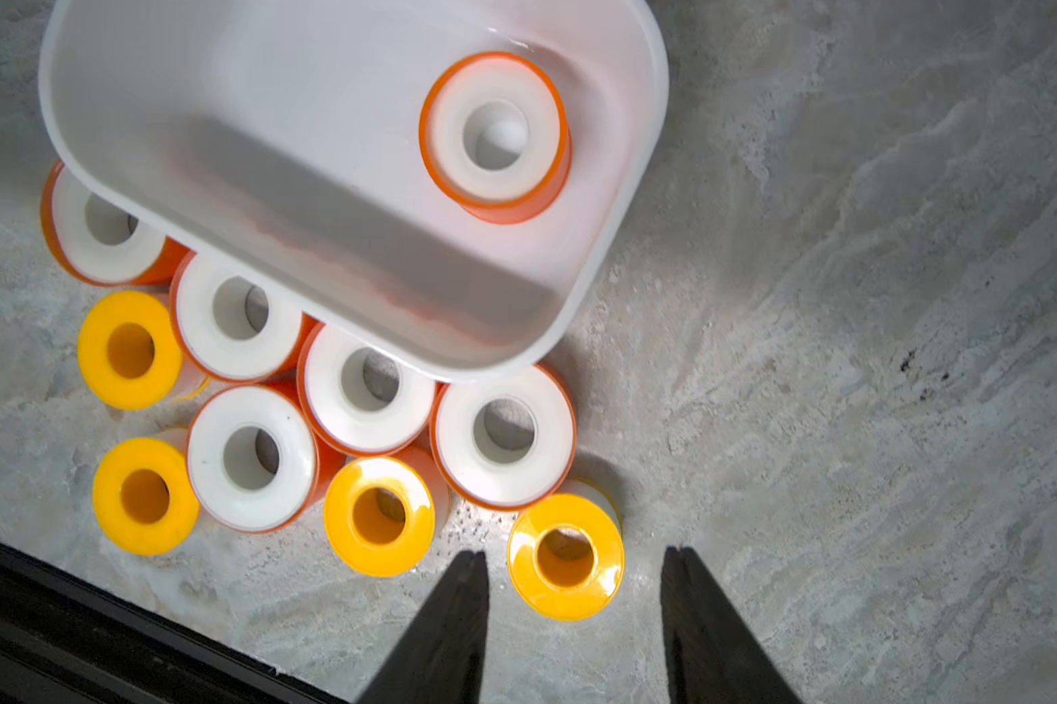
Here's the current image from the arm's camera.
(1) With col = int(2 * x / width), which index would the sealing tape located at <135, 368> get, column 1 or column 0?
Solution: column 0
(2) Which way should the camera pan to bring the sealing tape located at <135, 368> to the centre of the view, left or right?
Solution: left
